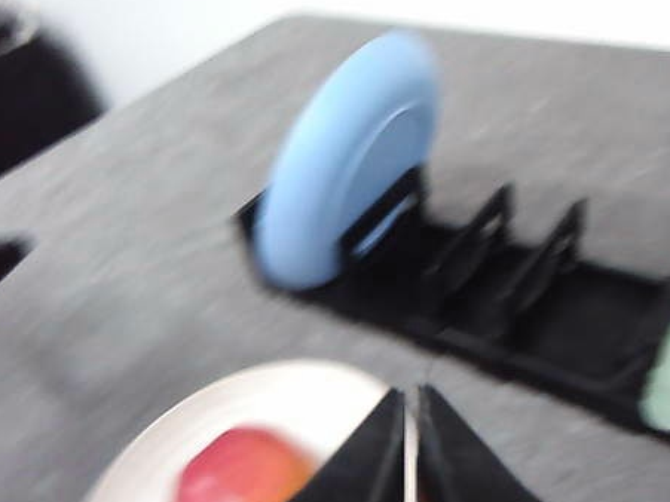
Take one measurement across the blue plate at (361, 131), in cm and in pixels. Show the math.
Physical span ≈ 19.7 cm
Edge pixels: (261, 268), (428, 50)
Apparent span = sqrt((428 - 261)^2 + (268 - 50)^2) = 275 px
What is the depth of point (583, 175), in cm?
60.8
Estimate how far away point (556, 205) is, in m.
0.58
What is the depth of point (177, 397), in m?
0.49
